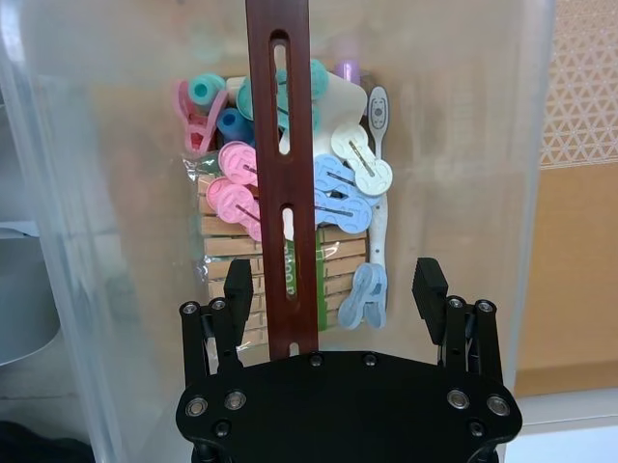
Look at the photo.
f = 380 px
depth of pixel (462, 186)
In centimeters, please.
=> 30 cm
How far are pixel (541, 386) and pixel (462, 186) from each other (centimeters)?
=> 21 cm
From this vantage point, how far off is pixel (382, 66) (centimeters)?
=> 28 cm
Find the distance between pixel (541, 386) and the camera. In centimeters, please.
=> 36 cm
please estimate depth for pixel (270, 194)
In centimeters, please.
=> 12 cm
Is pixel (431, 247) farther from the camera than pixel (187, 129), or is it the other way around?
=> Pixel (431, 247)
